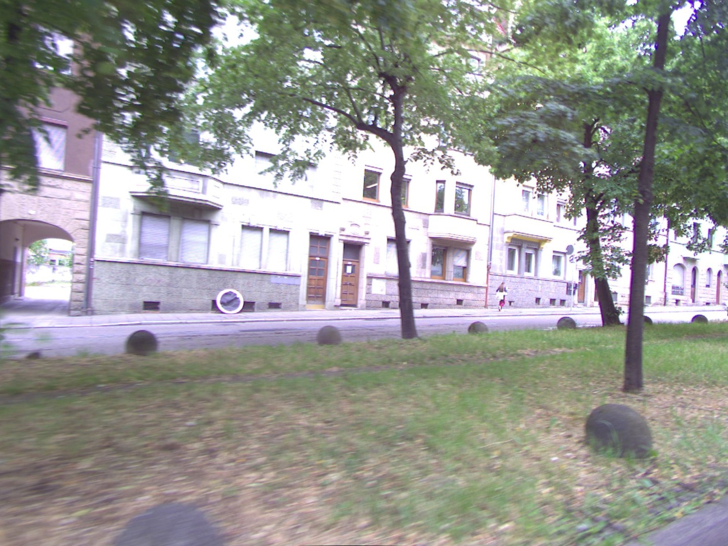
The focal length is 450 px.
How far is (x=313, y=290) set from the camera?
65.0 feet

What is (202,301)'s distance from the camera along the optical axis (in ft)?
56.1

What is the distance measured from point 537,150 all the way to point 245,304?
15026mm

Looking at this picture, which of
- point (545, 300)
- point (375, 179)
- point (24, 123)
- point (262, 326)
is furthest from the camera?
point (545, 300)

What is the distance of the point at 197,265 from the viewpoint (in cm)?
1699

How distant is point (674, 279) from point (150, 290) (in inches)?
1518

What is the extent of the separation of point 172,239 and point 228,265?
7.34ft

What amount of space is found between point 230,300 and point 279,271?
7.84 ft

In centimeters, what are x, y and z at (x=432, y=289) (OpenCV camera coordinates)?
(351, 80, 2311)

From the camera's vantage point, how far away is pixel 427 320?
16.3 m

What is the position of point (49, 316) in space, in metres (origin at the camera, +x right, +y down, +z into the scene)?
(-9.76, 1.31, 13.67)

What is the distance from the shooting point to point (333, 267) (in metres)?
20.1

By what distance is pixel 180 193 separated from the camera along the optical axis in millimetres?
16010

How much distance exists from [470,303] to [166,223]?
15639mm

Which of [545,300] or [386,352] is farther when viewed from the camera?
[545,300]

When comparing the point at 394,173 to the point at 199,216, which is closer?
the point at 394,173

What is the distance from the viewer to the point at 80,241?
15.0m

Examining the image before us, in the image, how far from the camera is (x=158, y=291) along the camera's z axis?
1628 cm

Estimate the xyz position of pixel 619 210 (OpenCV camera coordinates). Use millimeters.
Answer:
(6470, -1510, 11529)

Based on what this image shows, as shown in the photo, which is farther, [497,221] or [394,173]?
[497,221]

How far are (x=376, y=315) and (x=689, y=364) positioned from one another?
12314mm

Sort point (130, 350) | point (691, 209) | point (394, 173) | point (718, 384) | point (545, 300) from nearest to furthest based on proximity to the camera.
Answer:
point (718, 384) → point (130, 350) → point (394, 173) → point (691, 209) → point (545, 300)

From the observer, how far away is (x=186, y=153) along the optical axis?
26.0ft
